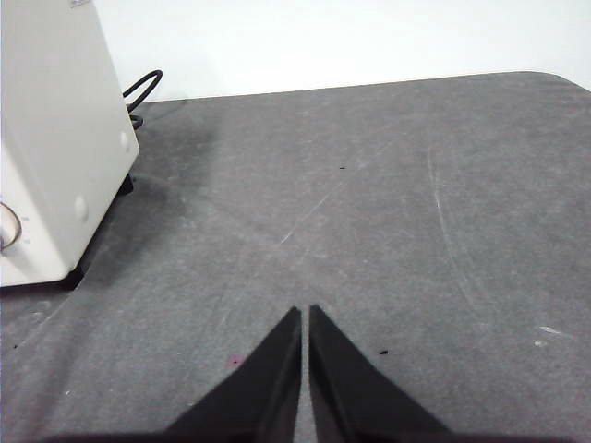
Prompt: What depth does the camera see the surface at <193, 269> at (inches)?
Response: 13 in

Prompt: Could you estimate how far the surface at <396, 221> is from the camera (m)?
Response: 0.36 m

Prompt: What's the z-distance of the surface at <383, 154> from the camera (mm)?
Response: 474 mm

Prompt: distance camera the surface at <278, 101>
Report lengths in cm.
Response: 65 cm

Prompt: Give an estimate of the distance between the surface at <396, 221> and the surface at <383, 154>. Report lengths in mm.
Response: 136 mm

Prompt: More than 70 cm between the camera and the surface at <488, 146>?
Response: Nope

